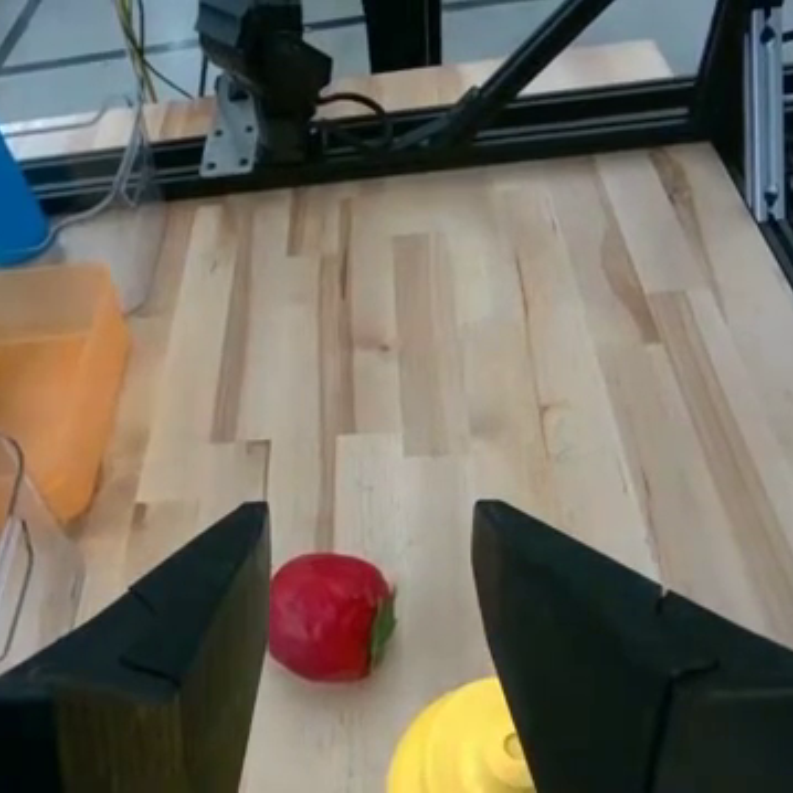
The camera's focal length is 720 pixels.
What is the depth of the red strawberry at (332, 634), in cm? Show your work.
Physical size ≈ 5.9 cm
Edge pixels: (332, 555), (332, 679)
Apparent size = 679 - 555 = 124 px
Depth = focal length * physical size / apparent size = 720 * 5.9 / 124 = 34.3 cm
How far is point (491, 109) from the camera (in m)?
0.594
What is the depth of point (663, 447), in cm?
43.3
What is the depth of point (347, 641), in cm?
34.3
